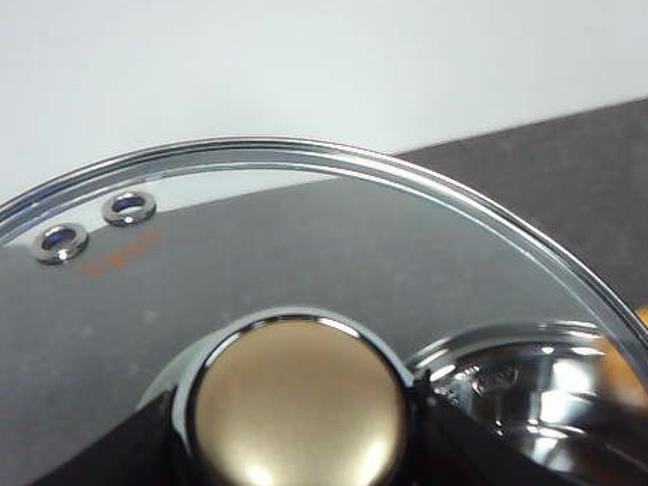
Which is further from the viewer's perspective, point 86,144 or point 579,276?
point 86,144

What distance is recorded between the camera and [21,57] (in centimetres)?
67.5

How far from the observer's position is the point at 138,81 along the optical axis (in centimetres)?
71.6

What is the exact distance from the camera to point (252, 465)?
0.098 meters

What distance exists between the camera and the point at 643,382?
6.67 inches

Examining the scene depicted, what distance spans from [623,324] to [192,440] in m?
0.126

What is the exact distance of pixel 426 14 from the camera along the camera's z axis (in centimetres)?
75.7

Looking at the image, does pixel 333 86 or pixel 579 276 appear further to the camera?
pixel 333 86

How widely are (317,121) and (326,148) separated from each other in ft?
1.939

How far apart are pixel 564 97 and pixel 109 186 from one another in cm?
78.4

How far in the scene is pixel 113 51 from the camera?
69.3cm

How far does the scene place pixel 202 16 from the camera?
69.6 centimetres

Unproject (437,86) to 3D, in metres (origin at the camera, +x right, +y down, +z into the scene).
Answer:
(0.139, -0.192, 0.808)

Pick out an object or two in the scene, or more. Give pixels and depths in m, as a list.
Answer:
- lid (300, 428): 0.102 m

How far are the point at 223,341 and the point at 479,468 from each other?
47mm

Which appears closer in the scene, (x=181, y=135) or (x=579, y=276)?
(x=579, y=276)

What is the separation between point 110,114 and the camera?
728 millimetres

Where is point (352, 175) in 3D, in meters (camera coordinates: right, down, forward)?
(0.009, -0.022, 0.211)
